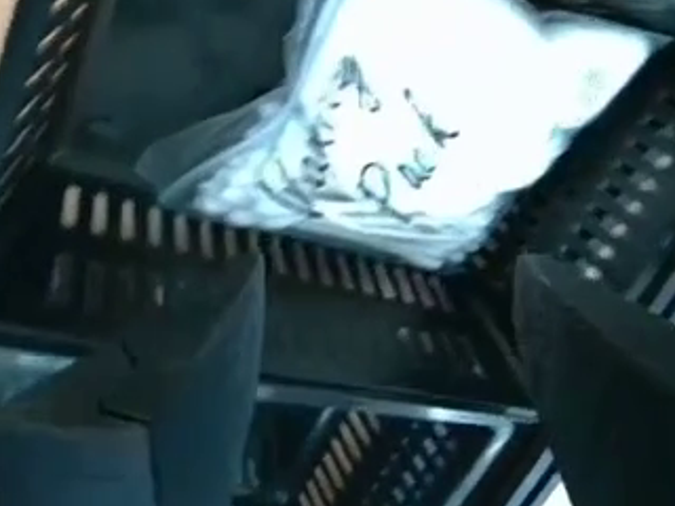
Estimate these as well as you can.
Input: Give the vertical distance between the gripper's pointing direction and the black slotted bin at x=104, y=17 in the hand-mounted camera view. Tell me briefly.
Output: About 3.2 cm up.
Input: How far ahead of the fingertips is the black slotted bin at x=104, y=17, measured along the gripper's pointing direction? Tell me briefly.
Output: Still 6.0 cm.
Input: The black slotted bin at x=104, y=17 - right of the hand or not?
Output: no
